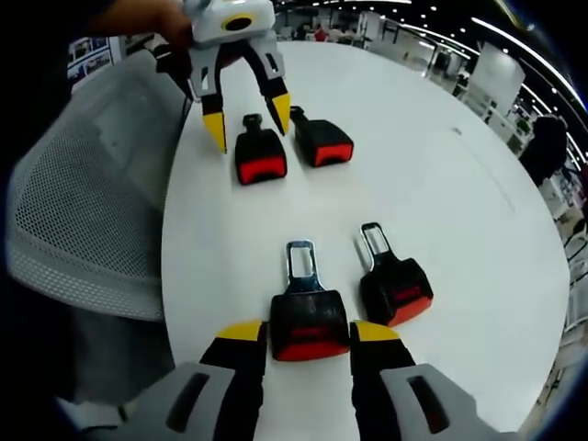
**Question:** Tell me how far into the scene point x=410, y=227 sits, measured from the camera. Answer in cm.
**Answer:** 18.2

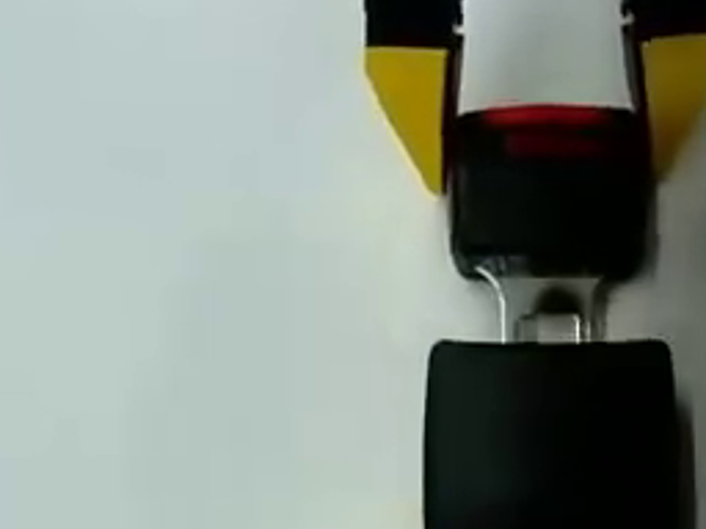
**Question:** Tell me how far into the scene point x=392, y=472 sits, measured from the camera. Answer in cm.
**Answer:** 14.2

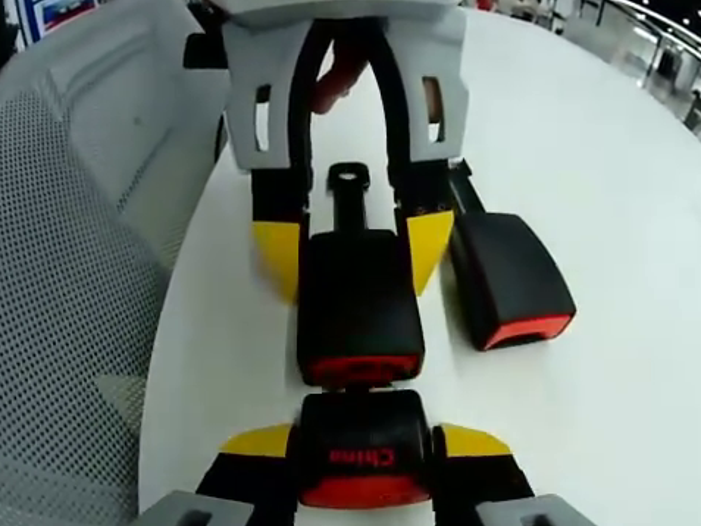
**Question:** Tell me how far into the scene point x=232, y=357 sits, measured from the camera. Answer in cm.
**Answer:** 14.5

